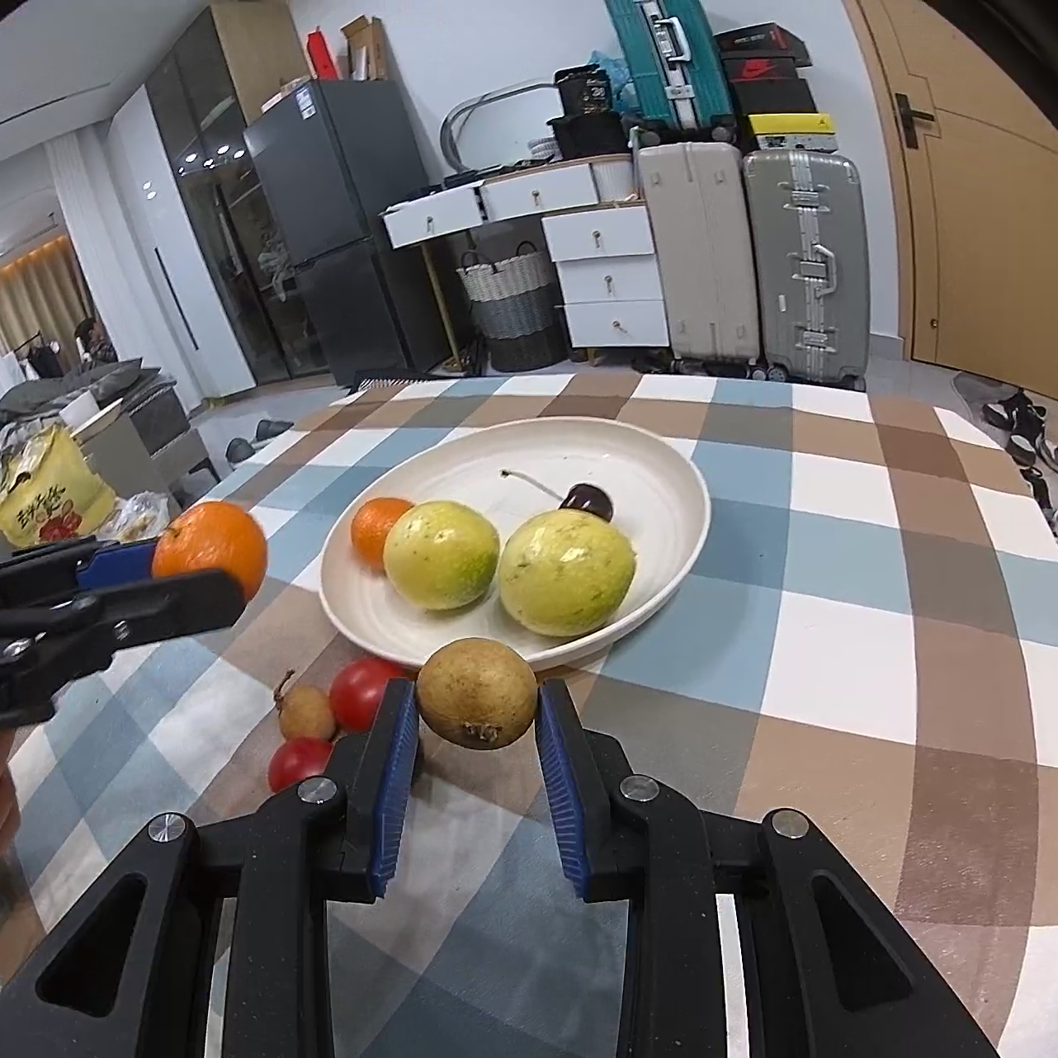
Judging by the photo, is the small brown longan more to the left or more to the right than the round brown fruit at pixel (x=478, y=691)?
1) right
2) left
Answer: 2) left
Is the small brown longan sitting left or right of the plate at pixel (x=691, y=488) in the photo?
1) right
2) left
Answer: 2) left
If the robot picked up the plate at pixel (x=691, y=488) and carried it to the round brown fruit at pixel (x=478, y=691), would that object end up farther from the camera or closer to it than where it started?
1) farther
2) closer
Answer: 2) closer
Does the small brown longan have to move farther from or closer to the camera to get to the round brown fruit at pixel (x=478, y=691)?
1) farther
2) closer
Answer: 2) closer
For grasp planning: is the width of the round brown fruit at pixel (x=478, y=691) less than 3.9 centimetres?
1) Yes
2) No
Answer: 1) Yes
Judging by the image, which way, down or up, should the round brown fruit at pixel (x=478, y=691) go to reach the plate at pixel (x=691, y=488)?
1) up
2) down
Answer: 1) up
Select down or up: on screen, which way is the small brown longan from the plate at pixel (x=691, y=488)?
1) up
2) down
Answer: 2) down
